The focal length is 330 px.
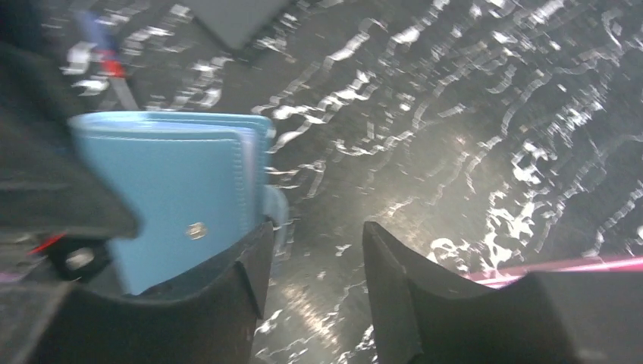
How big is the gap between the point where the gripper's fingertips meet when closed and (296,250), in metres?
0.194

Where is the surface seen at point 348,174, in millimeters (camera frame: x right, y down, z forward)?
(28, -12, 345)

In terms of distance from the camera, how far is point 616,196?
0.316 m

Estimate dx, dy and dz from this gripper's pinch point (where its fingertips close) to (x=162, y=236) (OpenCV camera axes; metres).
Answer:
(-0.070, 0.007, 0.011)

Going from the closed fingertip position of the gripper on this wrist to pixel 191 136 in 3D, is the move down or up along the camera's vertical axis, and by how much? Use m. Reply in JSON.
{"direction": "up", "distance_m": 0.038}

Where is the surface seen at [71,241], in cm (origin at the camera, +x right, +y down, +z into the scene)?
(-27.7, 6.2, 36.0)

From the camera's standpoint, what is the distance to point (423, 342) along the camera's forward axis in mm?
70

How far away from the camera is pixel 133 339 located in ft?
0.159

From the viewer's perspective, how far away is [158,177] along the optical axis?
0.141 metres

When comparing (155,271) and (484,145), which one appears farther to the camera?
(484,145)

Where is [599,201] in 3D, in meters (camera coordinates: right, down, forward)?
(0.270, 0.016, 0.316)

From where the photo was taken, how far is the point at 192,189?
0.148 m

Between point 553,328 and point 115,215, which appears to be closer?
point 553,328

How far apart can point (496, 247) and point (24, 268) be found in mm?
502

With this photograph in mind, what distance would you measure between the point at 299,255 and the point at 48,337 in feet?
1.005

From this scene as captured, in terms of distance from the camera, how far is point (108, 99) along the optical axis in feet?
1.281

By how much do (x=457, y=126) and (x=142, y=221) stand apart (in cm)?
30.6

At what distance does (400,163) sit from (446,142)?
0.172 ft

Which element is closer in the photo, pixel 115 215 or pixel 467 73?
pixel 115 215

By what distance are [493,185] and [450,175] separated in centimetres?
4.2

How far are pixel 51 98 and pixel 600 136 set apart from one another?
0.437 metres

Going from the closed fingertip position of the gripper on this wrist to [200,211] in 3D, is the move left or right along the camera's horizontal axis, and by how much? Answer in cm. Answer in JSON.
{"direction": "left", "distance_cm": 4.9}

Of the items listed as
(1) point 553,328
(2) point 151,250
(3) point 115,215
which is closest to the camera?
(1) point 553,328

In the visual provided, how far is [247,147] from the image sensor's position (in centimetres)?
14.3

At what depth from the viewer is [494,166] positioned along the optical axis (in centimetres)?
33.2

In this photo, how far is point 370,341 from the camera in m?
0.314

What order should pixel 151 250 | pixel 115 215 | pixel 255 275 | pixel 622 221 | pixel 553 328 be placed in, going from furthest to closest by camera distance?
pixel 622 221
pixel 151 250
pixel 115 215
pixel 255 275
pixel 553 328
